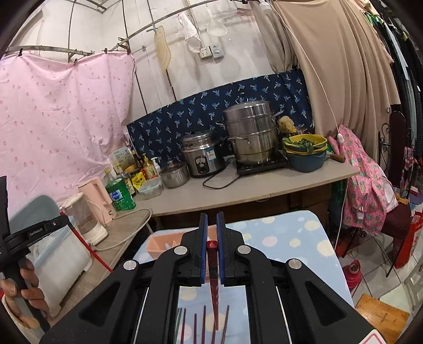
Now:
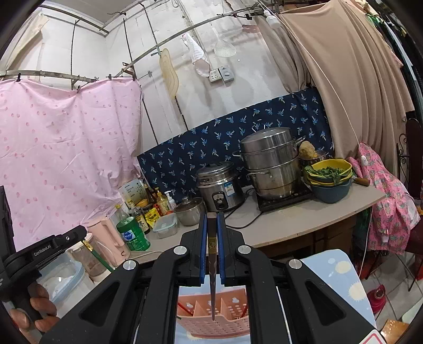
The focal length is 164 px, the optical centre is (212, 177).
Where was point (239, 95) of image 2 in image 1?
[227, 71]
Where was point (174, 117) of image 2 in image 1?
[164, 88]
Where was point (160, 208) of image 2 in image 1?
[146, 173]
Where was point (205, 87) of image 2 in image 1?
[195, 63]
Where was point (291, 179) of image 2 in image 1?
[268, 146]
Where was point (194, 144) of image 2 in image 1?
[181, 114]
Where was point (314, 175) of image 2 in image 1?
[289, 144]
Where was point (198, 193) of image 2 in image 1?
[182, 158]
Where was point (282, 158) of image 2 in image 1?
[260, 126]
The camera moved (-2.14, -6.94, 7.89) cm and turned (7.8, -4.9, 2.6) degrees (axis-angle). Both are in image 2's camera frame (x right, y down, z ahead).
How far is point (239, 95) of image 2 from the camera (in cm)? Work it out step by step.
Match in image 1: (227, 71)
Lens distortion: too large to triangulate
Estimated depth ≈ 107.0 cm
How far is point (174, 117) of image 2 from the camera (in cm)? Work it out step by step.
Match in image 1: (164, 88)
Lens distortion: too large to triangulate
Estimated depth ≈ 119.3 cm
